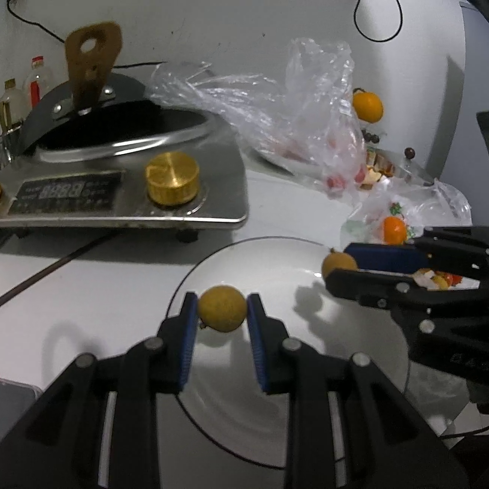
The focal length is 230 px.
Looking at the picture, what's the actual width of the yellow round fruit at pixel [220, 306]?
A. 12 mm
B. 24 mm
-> B. 24 mm
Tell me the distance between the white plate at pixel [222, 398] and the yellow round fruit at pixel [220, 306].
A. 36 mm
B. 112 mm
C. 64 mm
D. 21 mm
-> C. 64 mm
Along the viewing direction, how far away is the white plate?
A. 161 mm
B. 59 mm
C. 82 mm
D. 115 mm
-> D. 115 mm
